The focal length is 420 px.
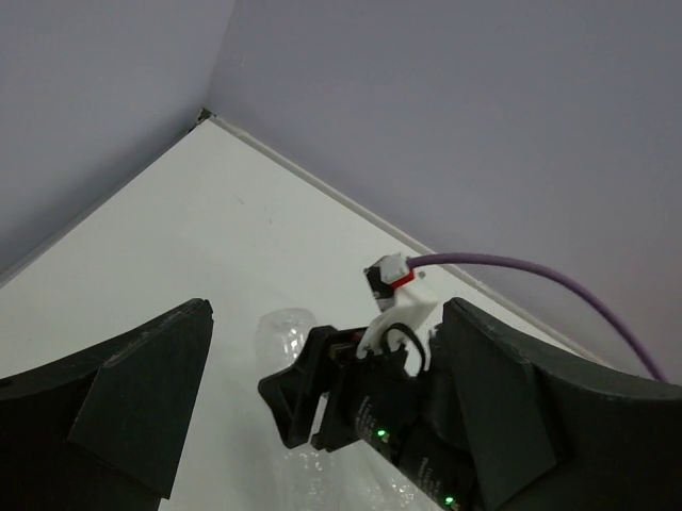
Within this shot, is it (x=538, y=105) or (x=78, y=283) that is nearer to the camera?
(x=78, y=283)

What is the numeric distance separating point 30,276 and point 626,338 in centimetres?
96.0

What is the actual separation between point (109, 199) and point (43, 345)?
20.1 cm

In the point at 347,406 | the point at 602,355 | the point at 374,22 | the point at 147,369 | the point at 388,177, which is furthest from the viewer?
the point at 602,355

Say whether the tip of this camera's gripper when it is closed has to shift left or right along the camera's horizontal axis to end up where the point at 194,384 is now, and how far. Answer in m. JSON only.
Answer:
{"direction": "left", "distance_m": 0.042}

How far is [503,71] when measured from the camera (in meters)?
0.59

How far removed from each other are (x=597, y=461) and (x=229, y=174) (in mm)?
641

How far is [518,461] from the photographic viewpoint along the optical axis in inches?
3.47

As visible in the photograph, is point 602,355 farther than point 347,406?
Yes

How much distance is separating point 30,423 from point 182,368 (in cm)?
5.9

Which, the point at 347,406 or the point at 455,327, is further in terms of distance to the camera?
the point at 347,406

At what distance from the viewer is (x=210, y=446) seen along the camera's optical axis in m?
0.40

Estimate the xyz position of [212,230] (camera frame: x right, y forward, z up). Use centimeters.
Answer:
(-17.7, 56.0, 4.2)

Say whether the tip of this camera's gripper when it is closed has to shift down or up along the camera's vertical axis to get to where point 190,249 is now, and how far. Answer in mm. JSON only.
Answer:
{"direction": "up", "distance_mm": 31}

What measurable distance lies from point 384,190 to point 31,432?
2.377ft

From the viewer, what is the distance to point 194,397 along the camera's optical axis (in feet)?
0.44

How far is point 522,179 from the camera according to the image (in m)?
0.68

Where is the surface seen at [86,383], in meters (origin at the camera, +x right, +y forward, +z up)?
(-0.049, 0.079, -0.023)

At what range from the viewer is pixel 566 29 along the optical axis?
53.9 centimetres

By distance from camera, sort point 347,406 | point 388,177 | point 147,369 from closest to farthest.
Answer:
1. point 147,369
2. point 347,406
3. point 388,177

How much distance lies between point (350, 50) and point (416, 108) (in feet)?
0.43

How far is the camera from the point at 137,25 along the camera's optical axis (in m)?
0.42

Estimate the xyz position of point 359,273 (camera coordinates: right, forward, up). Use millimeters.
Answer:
(24, 653, -18)

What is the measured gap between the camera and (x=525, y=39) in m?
0.56

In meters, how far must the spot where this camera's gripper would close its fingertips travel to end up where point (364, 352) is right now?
0.16

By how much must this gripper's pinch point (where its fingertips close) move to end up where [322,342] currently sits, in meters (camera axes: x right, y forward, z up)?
(-0.009, 0.141, -0.040)

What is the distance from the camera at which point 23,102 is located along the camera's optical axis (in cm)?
34.2
